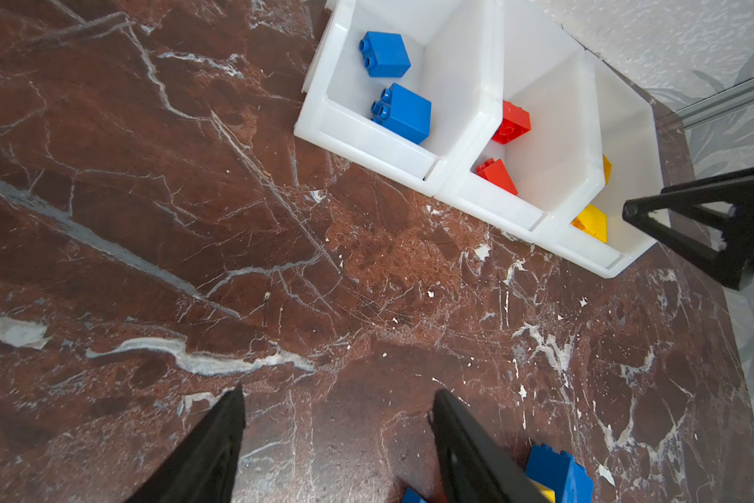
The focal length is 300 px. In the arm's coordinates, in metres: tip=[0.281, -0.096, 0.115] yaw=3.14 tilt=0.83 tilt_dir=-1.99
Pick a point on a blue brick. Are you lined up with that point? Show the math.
Blue brick: pixel (381, 46)
Spot straight below the gripper: (266, 368)
Gap right in the picture ≈ 0.083 m
Gap up in the picture ≈ 0.247 m
Picture right, in the arm's axes = (cos(yaw), sin(yaw)) = (cos(3.14), sin(3.14)) = (-1.000, 0.002)
Picture up, in the arm's axes = (-sin(yaw), cos(yaw)) = (-0.002, -1.000)
Move = gap right × picture right + gap up × picture up = 0.083 × (-1.000, 0.002) + 0.247 × (-0.002, -1.000) = (-0.083, -0.247) m
Goal = tip + move = (0.281, -0.096) + (-0.083, -0.247) = (0.198, -0.343) m
Distance to move = √((-0.083)² + (-0.247)²) = 0.261 m
Lined up (within 0.02 m)? 0.261 ≥ 0.02, so no
